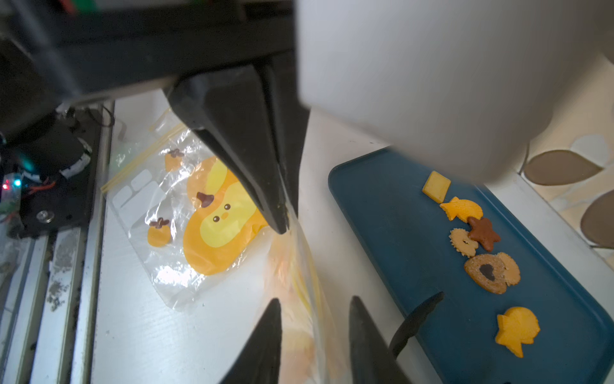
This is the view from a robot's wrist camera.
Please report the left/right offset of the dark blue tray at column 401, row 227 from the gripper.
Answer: For the dark blue tray: 0.136m to the right.
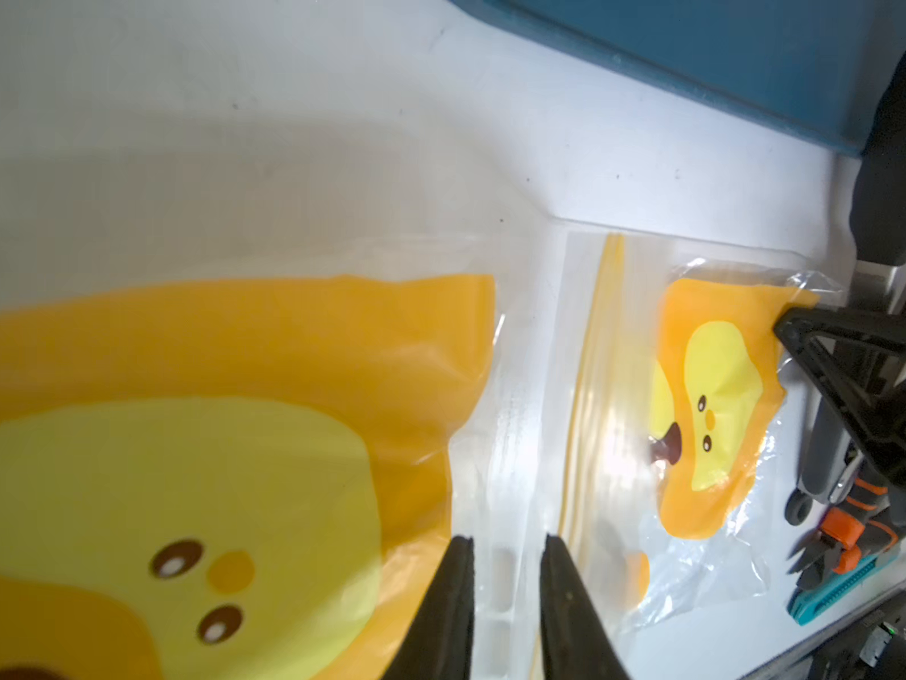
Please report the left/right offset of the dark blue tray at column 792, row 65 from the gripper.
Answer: For the dark blue tray: 0.111m to the right.
